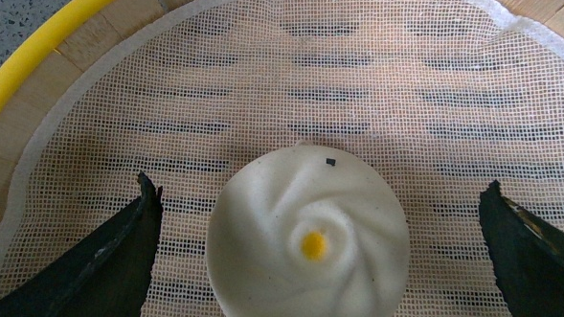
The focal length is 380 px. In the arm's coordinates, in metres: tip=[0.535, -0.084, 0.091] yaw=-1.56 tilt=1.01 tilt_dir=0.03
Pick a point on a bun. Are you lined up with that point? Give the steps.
Bun: pixel (307, 256)
Spot straight below the gripper: (316, 204)
Offset right in the picture ≈ -0.003 m
Offset up in the picture ≈ -0.015 m
Picture right, in the arm's axes = (cos(yaw), sin(yaw)) = (cos(-1.56), sin(-1.56)) = (0.011, -1.000)
Picture up, in the arm's axes = (-sin(yaw), cos(yaw)) = (1.000, 0.011)
Move = offset right × picture right + offset up × picture up = -0.003 × (0.011, -1.000) + (-0.015) × (1.000, 0.011) = (-0.015, 0.003) m
Target = tip + move = (0.535, -0.084) + (-0.015, 0.003) = (0.520, -0.081) m
Length of the move = √((-0.015)² + 0.003²) = 0.015 m
Lined up (within 0.02 m)? 0.015 < 0.02, so yes
